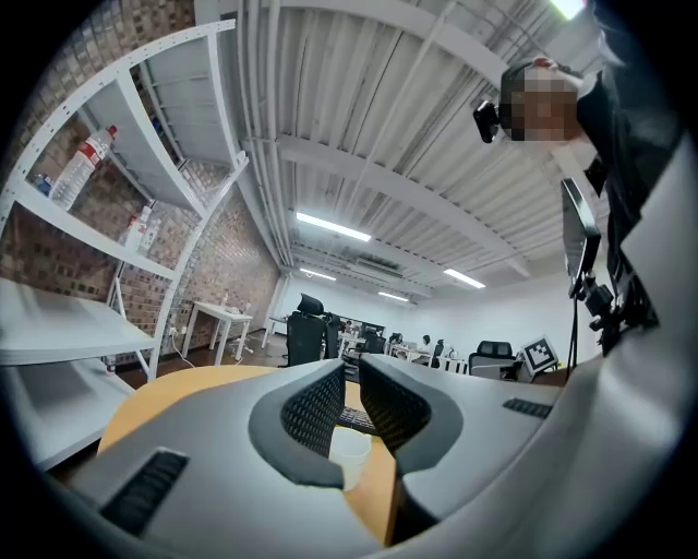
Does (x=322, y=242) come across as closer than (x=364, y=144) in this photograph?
No

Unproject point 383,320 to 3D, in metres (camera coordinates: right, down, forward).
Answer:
(0.987, 1.225, 4.827)

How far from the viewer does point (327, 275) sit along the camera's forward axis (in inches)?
184.13

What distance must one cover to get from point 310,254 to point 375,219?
89.05 inches

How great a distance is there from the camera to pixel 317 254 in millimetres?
4429

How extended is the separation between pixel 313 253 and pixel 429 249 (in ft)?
9.558

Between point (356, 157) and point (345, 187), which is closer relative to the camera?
point (356, 157)

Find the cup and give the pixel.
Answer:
(349,453)

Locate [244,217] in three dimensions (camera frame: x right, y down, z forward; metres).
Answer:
(-1.638, -0.964, 2.207)

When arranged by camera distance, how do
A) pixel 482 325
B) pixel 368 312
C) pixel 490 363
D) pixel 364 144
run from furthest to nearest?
pixel 368 312 > pixel 482 325 > pixel 364 144 > pixel 490 363

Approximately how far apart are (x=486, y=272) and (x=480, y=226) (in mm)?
1857

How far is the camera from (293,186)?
234.4 cm

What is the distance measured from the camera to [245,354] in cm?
246.4

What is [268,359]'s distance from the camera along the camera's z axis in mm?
2639

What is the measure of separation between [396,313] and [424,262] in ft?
6.346

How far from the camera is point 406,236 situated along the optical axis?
303.8 centimetres

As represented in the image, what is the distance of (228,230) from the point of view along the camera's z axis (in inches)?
75.12

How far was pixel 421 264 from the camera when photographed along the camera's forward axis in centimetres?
368.7
